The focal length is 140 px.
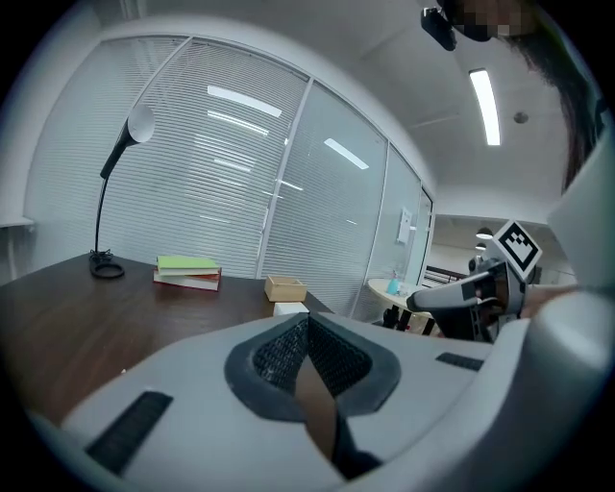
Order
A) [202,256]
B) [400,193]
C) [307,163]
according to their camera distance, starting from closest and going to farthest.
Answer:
[202,256] < [307,163] < [400,193]

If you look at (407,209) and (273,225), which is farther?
(407,209)

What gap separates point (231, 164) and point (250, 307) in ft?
2.498

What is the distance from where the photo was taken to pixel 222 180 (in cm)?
71.1

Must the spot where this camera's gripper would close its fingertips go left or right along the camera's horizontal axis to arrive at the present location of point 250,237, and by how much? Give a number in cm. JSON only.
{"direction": "left", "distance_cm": 36.1}

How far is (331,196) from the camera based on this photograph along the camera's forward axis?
1.091 metres

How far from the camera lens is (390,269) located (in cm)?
172.4

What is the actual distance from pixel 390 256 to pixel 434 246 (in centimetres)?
257.4

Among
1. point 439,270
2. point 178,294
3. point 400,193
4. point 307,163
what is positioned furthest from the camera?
point 439,270

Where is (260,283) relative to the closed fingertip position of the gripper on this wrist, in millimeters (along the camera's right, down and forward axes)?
(-252, 155, 605)

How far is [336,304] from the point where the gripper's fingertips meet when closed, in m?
1.340

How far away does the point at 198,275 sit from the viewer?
48.4 cm

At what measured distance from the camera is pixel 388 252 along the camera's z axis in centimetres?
162.9

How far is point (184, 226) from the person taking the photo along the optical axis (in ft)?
2.127

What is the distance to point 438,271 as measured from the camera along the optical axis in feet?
9.279

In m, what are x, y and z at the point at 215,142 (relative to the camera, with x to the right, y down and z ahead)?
(-0.525, -0.576, 0.643)

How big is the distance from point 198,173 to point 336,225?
1012mm

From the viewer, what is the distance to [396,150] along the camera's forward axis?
1.496 metres

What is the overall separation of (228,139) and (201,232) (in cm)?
55.7

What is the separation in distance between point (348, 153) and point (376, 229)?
31.36 inches

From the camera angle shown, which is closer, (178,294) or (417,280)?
(178,294)

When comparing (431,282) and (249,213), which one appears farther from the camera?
(431,282)

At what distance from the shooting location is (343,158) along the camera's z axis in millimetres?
1099

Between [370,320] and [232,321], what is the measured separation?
1.891 metres

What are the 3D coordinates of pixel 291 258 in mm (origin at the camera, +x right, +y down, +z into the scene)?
(-115, 108, 1007)

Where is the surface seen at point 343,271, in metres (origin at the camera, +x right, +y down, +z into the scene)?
(0.321, 0.252, 1.280)

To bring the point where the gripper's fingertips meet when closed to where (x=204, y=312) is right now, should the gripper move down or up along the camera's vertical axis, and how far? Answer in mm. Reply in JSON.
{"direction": "down", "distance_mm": 155}
